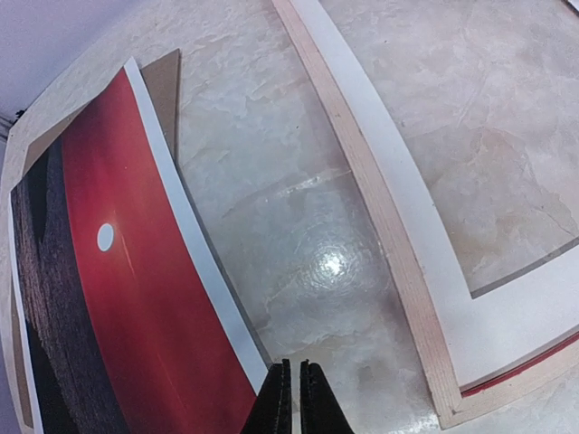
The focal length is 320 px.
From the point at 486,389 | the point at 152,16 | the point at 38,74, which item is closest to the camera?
the point at 486,389

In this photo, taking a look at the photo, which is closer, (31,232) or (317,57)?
(317,57)

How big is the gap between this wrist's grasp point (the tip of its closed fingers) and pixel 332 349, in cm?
9.9

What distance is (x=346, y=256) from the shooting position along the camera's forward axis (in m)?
0.199

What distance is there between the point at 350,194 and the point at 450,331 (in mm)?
108

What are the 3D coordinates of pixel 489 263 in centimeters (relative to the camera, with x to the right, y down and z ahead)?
(12.3, 2.8, 16.9)

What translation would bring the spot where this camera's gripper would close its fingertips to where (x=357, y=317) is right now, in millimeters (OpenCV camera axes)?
(40, 10, 92)

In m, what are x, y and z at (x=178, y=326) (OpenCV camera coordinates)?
(-0.082, 0.080, 0.216)

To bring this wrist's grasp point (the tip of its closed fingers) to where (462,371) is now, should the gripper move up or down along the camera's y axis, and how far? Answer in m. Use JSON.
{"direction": "down", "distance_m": 0.038}

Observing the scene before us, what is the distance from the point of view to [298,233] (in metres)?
0.212

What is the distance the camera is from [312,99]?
0.237 meters

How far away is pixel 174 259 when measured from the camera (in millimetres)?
232

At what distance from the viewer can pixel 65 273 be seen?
27.0 cm

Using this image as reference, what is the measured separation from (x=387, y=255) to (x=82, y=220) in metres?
0.288

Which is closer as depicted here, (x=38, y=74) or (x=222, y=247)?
(x=222, y=247)

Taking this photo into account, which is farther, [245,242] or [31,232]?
[31,232]

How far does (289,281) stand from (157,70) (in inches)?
10.60

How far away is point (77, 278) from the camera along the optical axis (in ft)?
0.862

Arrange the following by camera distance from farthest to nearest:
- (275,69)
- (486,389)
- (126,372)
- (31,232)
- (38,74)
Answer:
1. (38,74)
2. (31,232)
3. (275,69)
4. (126,372)
5. (486,389)

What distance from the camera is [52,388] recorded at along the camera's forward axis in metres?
0.238

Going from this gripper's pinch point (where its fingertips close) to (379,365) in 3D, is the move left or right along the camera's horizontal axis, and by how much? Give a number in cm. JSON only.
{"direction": "right", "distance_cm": 5.3}

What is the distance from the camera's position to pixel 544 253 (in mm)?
158

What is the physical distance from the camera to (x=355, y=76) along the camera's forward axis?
8.84 inches

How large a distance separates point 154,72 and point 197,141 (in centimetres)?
12.7

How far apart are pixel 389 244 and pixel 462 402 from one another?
0.101 metres

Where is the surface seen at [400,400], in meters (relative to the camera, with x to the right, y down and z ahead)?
(0.066, 0.111, 0.164)

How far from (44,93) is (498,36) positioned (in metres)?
0.656
